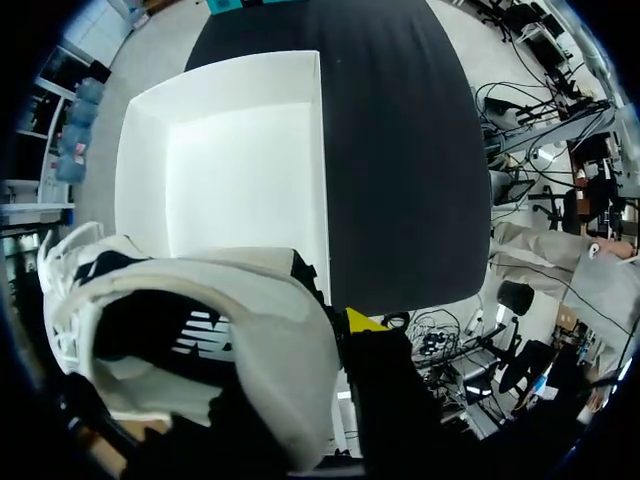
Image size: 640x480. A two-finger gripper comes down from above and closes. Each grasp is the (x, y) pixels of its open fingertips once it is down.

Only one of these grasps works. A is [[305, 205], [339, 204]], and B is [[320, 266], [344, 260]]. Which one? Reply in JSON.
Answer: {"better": "A", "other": "off_balance"}

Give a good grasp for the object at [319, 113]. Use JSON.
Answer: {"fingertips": [[312, 198], [332, 197]]}

